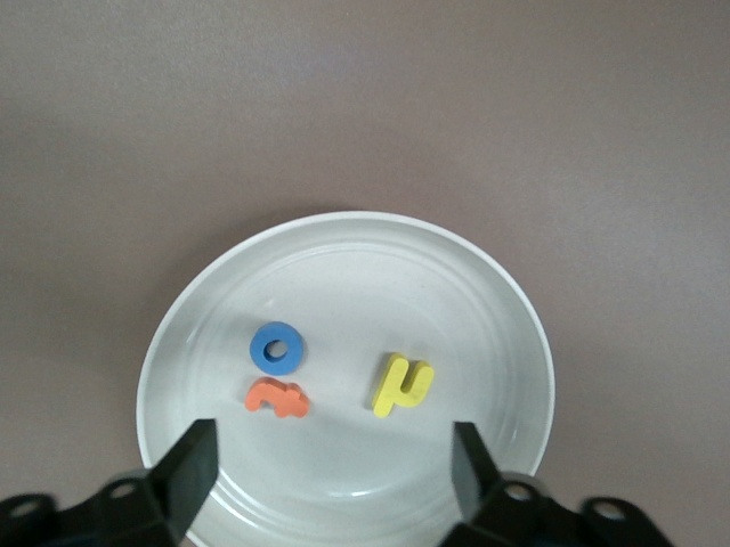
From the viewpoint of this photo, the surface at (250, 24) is 195 mm away.
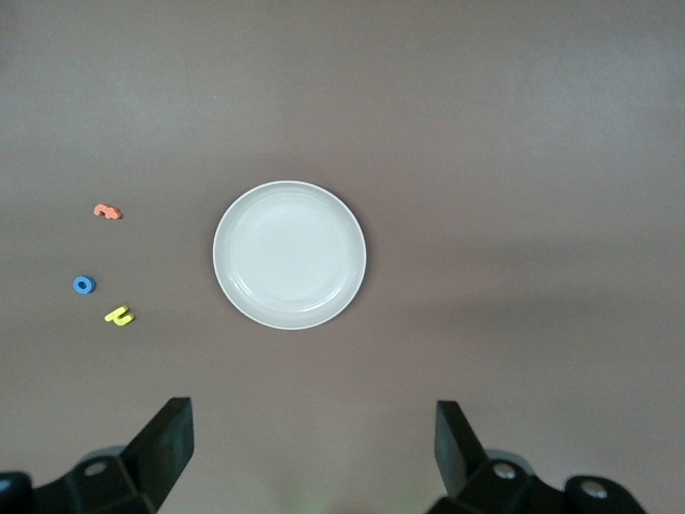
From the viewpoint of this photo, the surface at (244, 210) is 540 mm away.
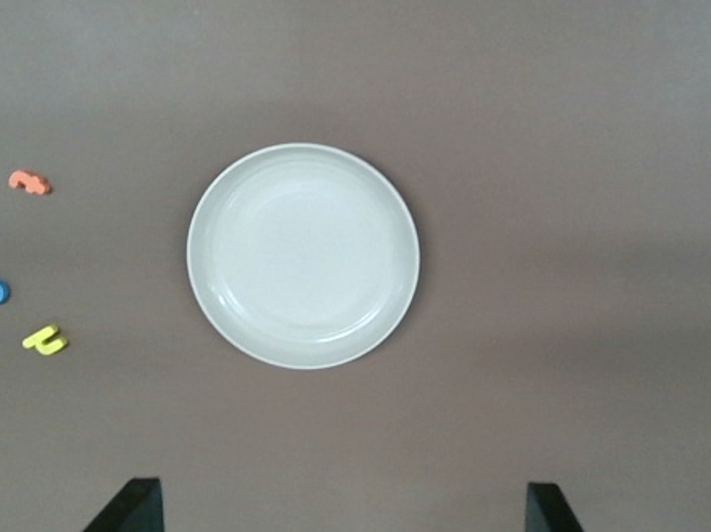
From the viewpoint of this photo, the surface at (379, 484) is 612 mm away.
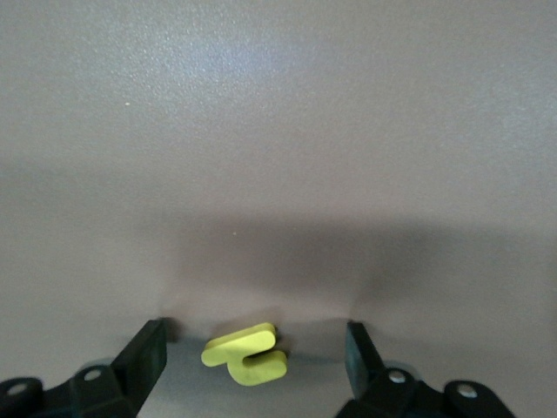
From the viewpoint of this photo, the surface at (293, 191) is 141 mm away.
